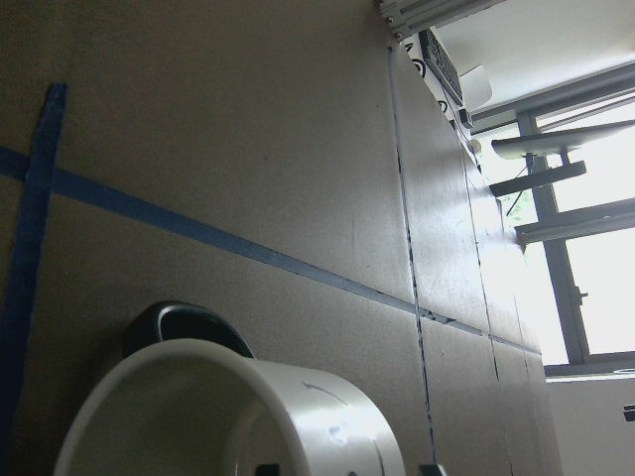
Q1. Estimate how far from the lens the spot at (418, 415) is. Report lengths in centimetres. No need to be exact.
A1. approx. 44 centimetres

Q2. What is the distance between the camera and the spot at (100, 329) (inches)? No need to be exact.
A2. approx. 7 inches

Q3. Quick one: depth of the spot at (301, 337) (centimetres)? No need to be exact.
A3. approx. 29 centimetres

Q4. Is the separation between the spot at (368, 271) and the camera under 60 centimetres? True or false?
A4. true

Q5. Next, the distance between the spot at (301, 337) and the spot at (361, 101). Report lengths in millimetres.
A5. approx. 272 millimetres

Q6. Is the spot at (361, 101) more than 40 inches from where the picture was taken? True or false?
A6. false

